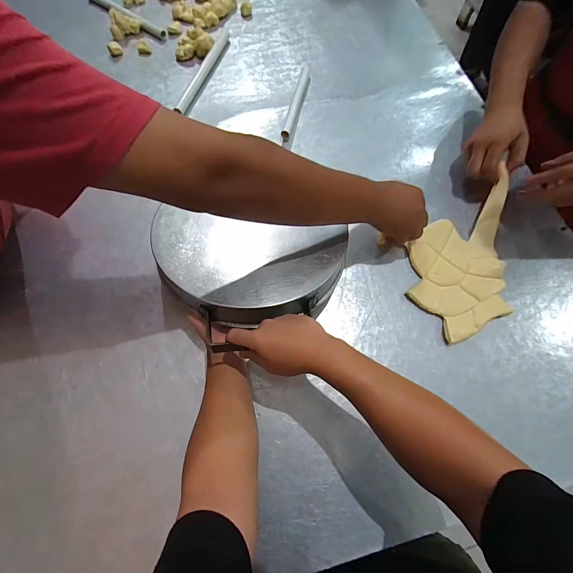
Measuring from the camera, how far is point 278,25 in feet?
2.677

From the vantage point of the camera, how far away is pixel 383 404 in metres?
0.320

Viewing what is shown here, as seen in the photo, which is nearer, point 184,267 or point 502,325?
point 184,267

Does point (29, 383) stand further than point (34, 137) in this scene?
Yes

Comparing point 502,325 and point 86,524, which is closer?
point 86,524

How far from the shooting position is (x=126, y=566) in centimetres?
37.6

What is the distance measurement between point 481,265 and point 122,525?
2.293 ft

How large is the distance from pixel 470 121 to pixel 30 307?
93.6 cm

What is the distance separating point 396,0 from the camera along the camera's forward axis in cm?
85.0

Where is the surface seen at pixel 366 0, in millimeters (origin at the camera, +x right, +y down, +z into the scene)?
(205, -740, 848)

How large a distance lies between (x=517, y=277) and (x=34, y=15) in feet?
4.050

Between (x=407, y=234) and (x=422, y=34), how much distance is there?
2.054ft

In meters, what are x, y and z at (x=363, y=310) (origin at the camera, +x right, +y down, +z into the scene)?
(0.133, 0.043, 0.538)

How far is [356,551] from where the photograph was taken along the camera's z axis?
1.324 ft

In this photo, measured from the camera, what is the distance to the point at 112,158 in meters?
0.270

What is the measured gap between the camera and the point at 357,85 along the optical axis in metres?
0.742

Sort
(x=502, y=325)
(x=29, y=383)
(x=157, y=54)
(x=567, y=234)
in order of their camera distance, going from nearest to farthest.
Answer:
(x=29, y=383) → (x=502, y=325) → (x=567, y=234) → (x=157, y=54)

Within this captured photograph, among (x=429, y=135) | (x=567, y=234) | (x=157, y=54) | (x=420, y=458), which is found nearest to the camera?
(x=420, y=458)

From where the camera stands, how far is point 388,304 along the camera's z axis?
54.4 cm

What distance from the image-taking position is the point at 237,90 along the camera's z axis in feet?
2.406

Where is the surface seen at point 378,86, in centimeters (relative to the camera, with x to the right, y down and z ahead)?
(21.0, -45.9, 74.2)

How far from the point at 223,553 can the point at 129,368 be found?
0.989 ft

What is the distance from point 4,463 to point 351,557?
51.5cm
